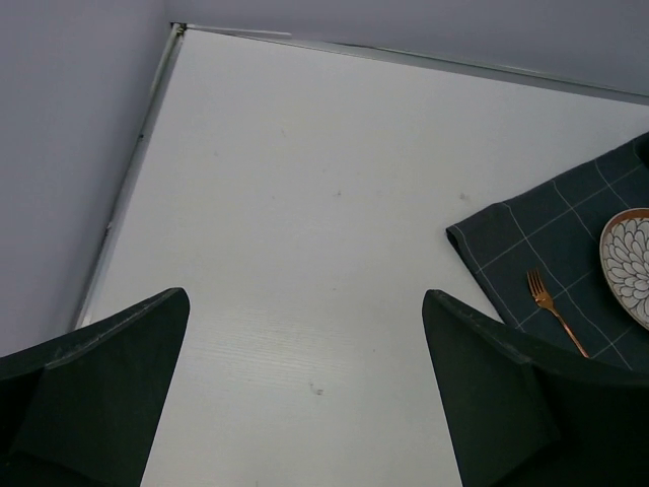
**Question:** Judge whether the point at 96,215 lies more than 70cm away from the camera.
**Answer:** no

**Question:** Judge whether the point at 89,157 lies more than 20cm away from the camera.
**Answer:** yes

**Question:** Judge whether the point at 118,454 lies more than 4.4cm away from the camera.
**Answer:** yes

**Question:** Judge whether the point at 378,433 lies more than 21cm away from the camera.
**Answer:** yes

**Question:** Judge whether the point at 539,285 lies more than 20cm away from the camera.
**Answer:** yes

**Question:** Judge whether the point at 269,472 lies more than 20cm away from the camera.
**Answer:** yes

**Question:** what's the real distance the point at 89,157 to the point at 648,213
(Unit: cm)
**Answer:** 78.5

